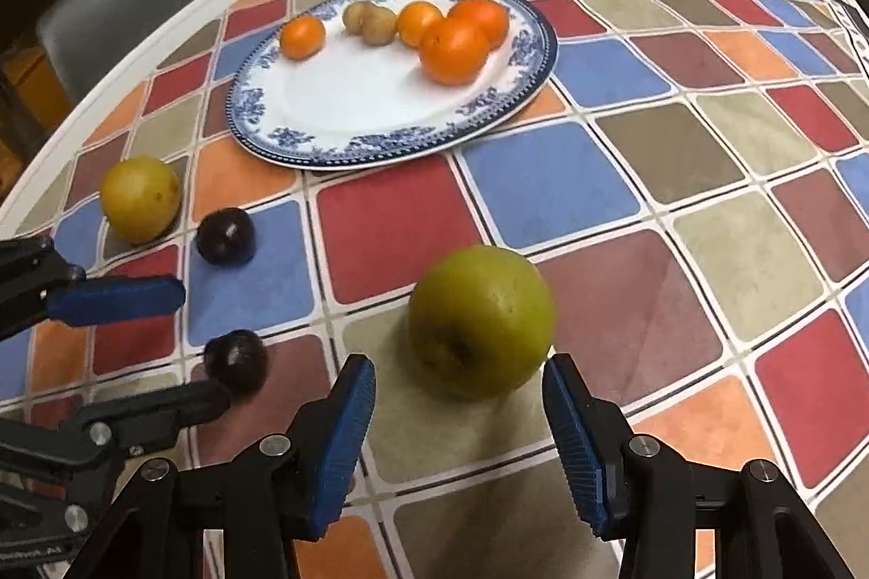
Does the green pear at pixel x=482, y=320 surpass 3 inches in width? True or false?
false
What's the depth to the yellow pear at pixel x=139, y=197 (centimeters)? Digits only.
17.4
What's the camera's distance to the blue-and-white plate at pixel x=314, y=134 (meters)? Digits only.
0.219
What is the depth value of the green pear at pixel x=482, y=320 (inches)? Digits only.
4.7
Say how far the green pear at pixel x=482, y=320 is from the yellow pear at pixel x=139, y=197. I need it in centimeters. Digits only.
18.5
